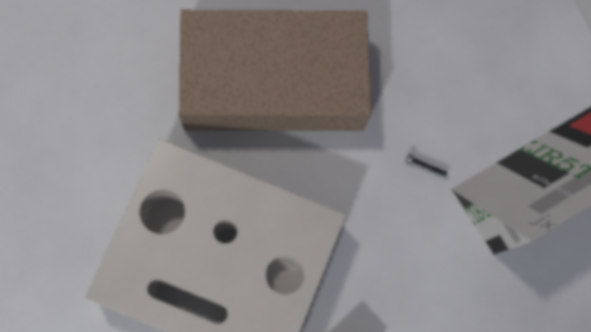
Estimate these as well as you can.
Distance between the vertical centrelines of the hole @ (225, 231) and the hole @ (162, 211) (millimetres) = 39
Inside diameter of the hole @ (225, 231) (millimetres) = 14
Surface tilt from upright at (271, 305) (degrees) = 90
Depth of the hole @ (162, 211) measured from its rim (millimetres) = 27
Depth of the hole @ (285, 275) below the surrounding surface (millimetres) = 13
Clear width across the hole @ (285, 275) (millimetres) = 23
